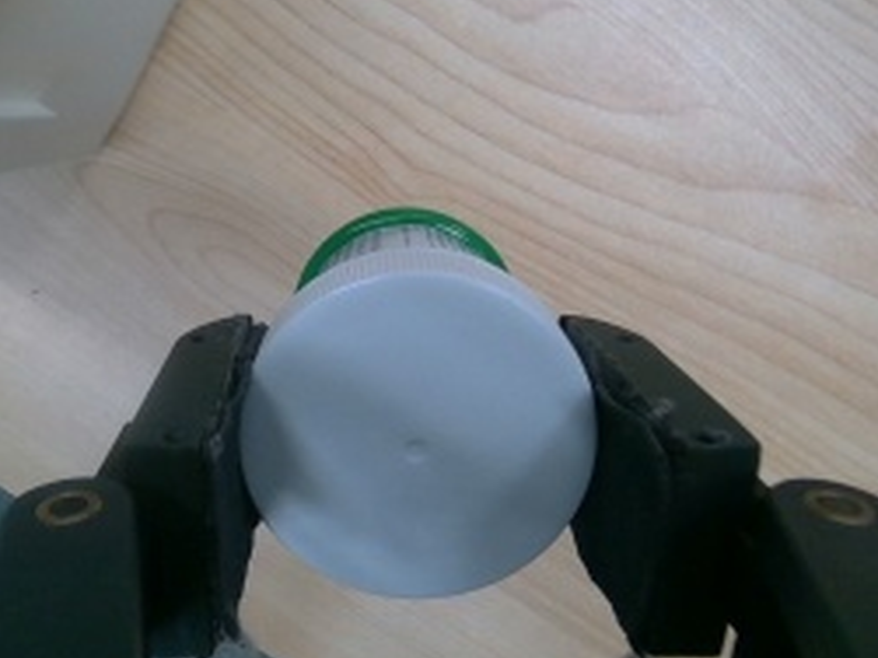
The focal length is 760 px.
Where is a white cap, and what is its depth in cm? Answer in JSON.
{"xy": [421, 393], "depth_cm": 8.5}
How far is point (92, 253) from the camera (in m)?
0.27
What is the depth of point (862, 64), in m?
0.22
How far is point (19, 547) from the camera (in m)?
0.06
